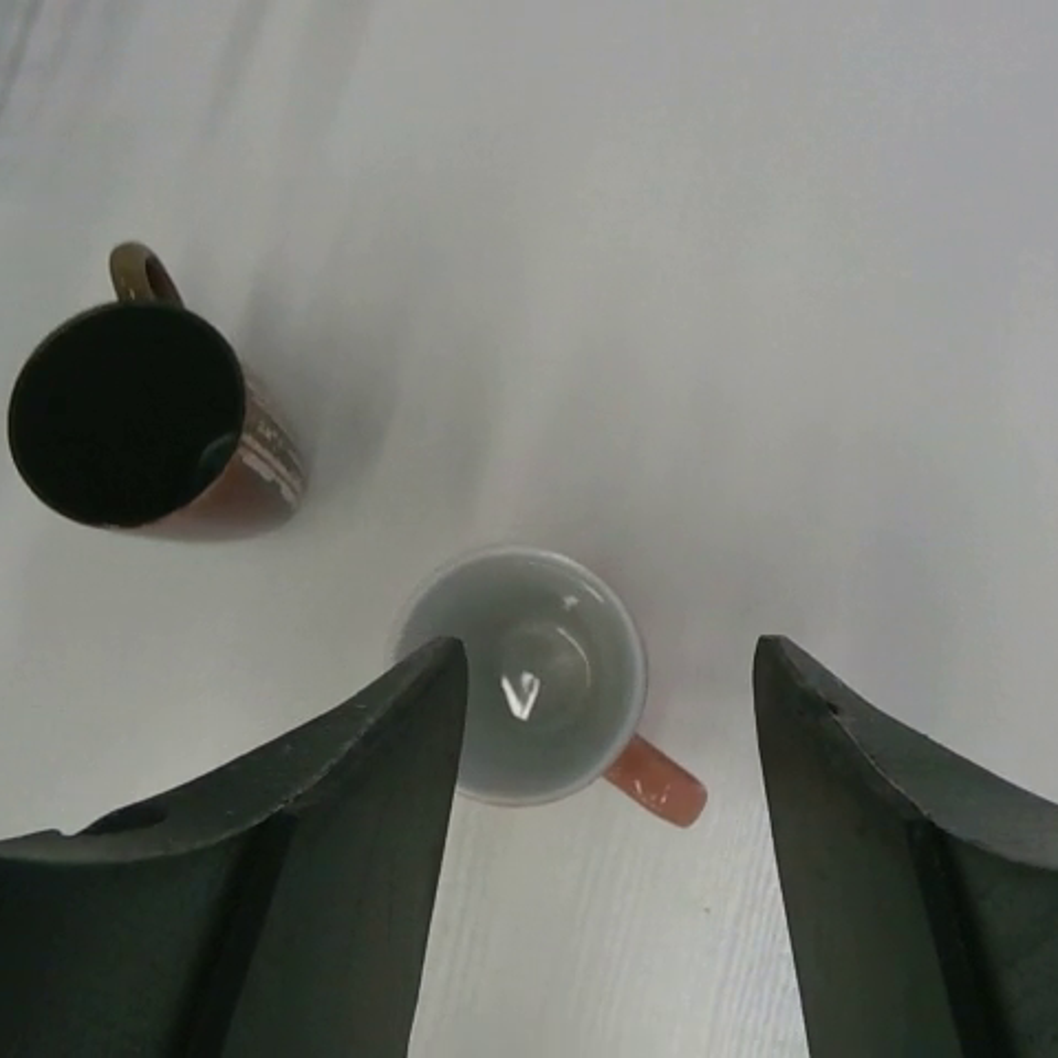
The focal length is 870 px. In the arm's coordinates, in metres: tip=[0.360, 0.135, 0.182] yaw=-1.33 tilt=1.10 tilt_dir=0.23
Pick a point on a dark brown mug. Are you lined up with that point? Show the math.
Dark brown mug: pixel (142, 430)
Spot straight below the gripper: (609, 684)
Offset right in the image ≈ -0.153 m
Offset up in the image ≈ 0.084 m
Image right, in the arm's axes = (cos(yaw), sin(yaw)) = (cos(-1.33), sin(-1.33)) = (0.238, -0.971)
Image up, in the arm's axes = (-sin(yaw), cos(yaw)) = (0.971, 0.238)
Move = offset right × image right + offset up × image up = -0.153 × (0.238, -0.971) + 0.084 × (0.971, 0.238) = (0.045, 0.169) m
New position = tip + move = (0.360, 0.135) + (0.045, 0.169) = (0.405, 0.304) m
Length of the move = √(0.045² + 0.169²) = 0.175 m
Lined up (within 0.02 m)? 0.175 ≥ 0.02, so no
